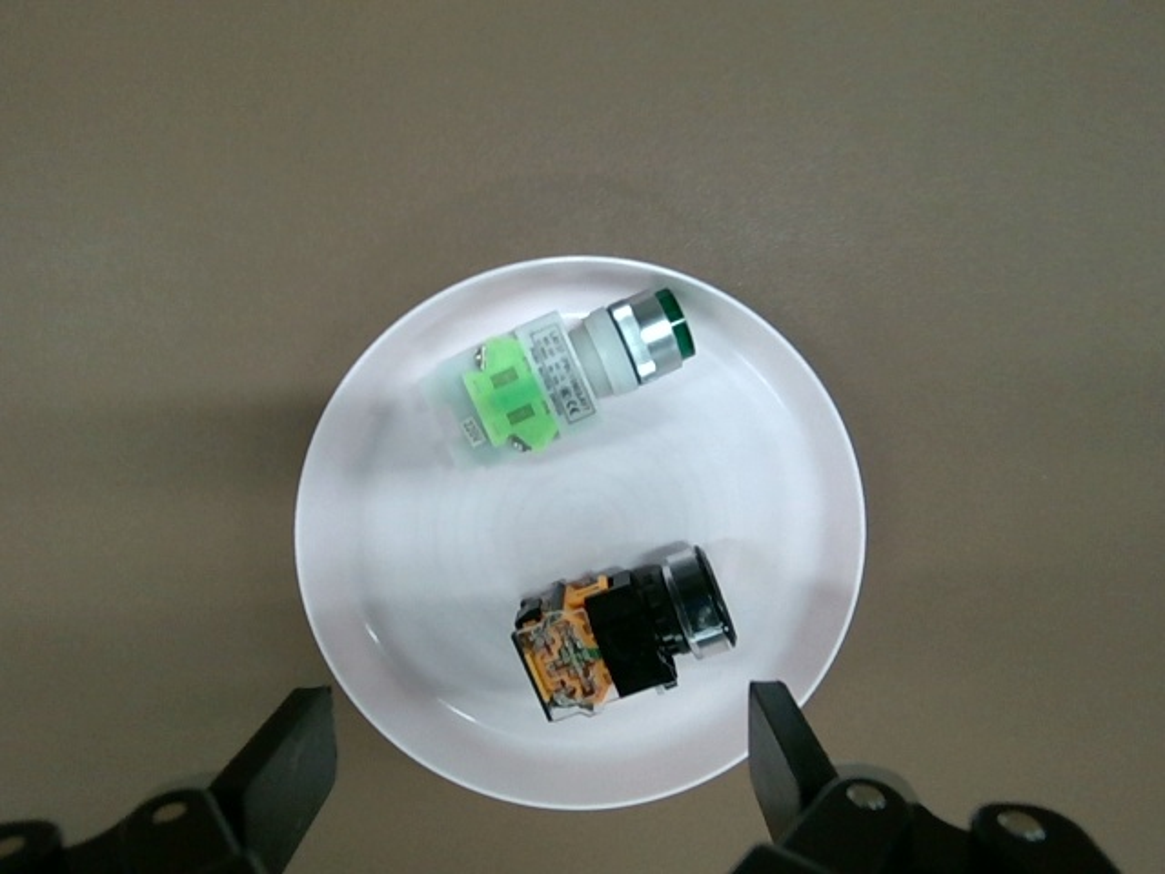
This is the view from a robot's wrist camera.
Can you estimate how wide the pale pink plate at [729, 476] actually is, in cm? The physical width of the pale pink plate at [729, 476] comes out to 18.5 cm.
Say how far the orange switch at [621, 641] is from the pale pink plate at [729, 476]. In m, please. The distance separating the orange switch at [621, 641] and the pale pink plate at [729, 476] is roughly 0.067 m.
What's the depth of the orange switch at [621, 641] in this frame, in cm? The z-distance from the camera to the orange switch at [621, 641] is 22.0 cm.
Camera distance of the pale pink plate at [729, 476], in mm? The camera is separated from the pale pink plate at [729, 476] by 241 mm.
